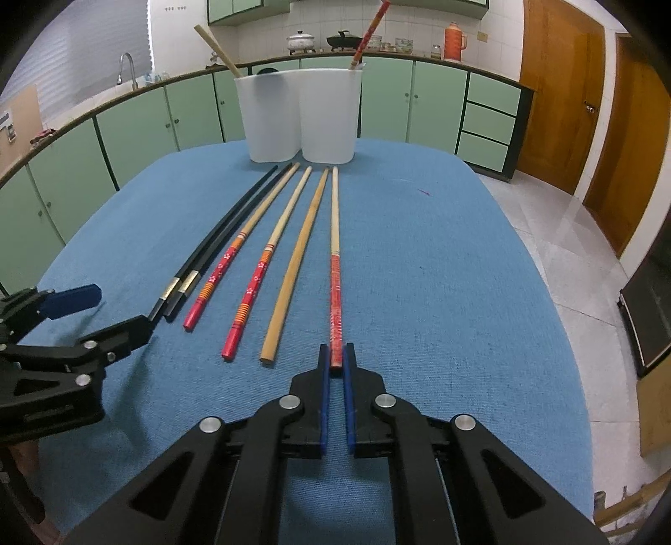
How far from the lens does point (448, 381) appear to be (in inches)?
4.54

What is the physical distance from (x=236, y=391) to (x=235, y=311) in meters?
0.05

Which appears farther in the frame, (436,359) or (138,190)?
(138,190)

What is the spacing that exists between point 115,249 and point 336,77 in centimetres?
29.4

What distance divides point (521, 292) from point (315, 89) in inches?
10.94

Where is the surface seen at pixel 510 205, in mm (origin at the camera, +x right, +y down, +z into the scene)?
(1076, -494, 1259)

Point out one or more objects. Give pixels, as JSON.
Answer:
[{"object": "tiled floor", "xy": [578, 234]}]

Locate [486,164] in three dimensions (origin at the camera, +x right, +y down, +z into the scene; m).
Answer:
(1.082, -0.869, 1.466)

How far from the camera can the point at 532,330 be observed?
13.2cm

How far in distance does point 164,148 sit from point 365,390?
67.28 inches

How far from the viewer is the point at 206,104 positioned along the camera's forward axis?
1.28 metres

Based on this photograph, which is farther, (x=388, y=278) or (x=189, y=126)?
(x=189, y=126)

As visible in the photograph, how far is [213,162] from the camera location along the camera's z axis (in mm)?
326

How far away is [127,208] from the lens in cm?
25.7

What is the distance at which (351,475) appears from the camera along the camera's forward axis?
3.44 inches

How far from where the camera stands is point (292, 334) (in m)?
0.14

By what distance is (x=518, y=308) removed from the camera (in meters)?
0.14

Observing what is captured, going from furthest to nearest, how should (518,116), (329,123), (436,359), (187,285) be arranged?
(518,116) → (329,123) → (187,285) → (436,359)
